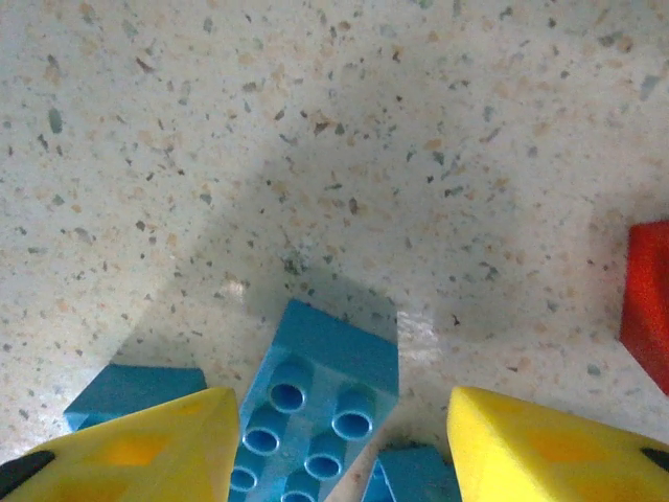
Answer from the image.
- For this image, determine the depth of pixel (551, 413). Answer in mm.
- Approximately 74 millimetres
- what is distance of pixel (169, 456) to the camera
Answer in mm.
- Approximately 62 millimetres
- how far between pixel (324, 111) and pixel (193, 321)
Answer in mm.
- Approximately 67 millimetres
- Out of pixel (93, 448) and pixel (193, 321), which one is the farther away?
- Pixel (193, 321)
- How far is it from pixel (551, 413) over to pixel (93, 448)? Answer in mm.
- Approximately 79 millimetres
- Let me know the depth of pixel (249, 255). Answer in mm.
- Approximately 102 millimetres
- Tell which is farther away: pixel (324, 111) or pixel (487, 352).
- Pixel (487, 352)
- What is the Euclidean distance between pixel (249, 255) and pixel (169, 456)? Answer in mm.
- Approximately 51 millimetres
